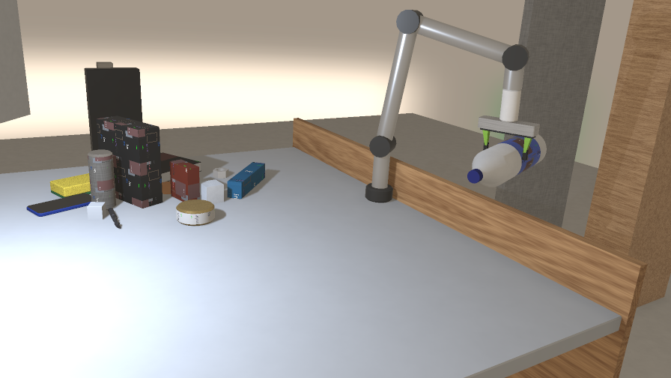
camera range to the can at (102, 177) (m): 1.3
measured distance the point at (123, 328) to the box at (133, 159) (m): 0.5
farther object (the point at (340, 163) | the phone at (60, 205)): point at (340, 163)
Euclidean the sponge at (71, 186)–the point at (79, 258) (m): 0.4
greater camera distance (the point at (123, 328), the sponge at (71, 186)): sponge at (71, 186)
